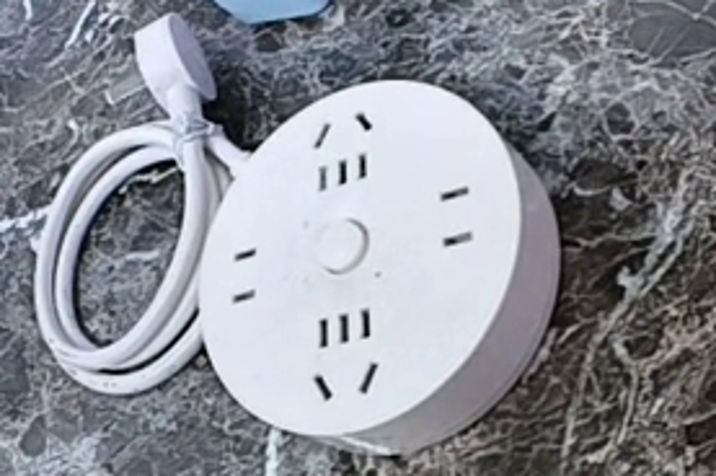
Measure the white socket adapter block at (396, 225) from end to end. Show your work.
Actual span ≈ 9.5 cm
Endpoints: (326, 437), (441, 91)
Span in the image = √((441 - 326)² + (437 - 91)²) = 365 px
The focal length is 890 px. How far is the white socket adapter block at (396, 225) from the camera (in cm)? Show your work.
Distance = focal length · actual span / span in the image = 890 · 9.5 / 365 = 23.2 cm
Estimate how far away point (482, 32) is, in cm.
26.7
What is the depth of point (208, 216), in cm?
27.6
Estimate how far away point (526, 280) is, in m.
0.215
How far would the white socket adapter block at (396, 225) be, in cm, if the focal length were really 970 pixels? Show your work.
Distance = focal length · actual span / span in the image = 970 · 9.5 / 365 = 25.2 cm
